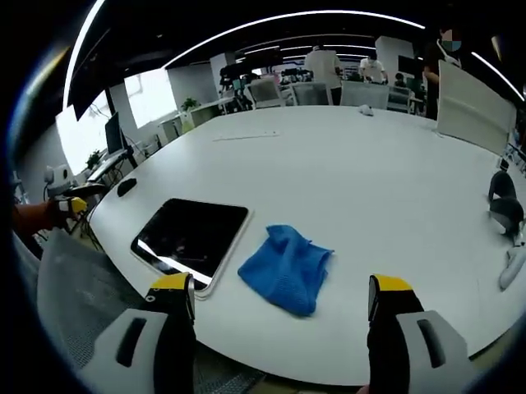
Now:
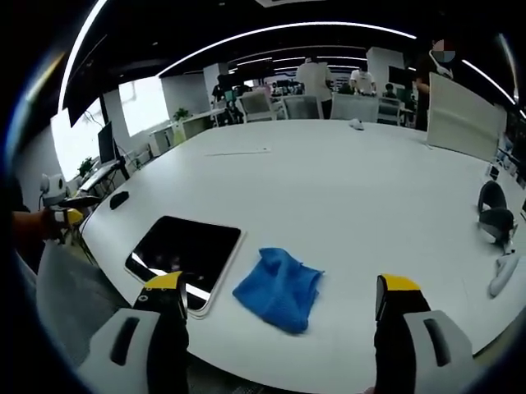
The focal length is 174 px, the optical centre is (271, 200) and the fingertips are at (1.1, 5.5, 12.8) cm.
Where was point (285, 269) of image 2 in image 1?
[293, 247]
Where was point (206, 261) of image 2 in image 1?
[212, 241]
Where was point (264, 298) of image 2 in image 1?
[270, 278]
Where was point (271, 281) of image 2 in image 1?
[278, 260]
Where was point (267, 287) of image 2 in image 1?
[274, 267]
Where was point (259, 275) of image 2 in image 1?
[265, 253]
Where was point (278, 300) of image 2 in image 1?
[284, 280]
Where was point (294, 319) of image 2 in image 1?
[301, 301]
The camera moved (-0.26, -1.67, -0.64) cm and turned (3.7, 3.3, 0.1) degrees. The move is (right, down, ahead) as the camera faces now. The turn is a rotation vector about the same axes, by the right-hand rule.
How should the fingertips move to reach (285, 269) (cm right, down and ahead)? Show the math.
Same point in image 1: (293, 247)
Lens distortion: too large to triangulate
Depth ≈ 19.6 cm
Right of the camera ≈ 1.7 cm
Down from the camera ≈ 8.3 cm
From the fingertips = (right, down, depth) − fingertips = (1.7, 8.3, 19.6) − (1.1, 5.5, 12.8) = (0.6, 2.8, 6.8) cm
Would closing now pinch that exact spot? no
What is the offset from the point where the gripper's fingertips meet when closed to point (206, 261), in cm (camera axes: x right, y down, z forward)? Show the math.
Same point in image 1: (212, 241)
Lens distortion: small
Without the rotation = (212, 241) rotated by (-3.7, -3.3, -0.1) degrees = (199, 254)
Shift in x = 199 − 206 = -7 px, too small to triangulate
Depth ≈ 24.0 cm
Right of the camera ≈ -9.9 cm
Down from the camera ≈ 9.4 cm
From the fingertips = (right, down, depth) − fingertips = (-9.9, 9.4, 24.0) − (1.1, 5.5, 12.8) = (-11.0, 3.9, 11.2) cm
Would closing now pinch that exact spot? no
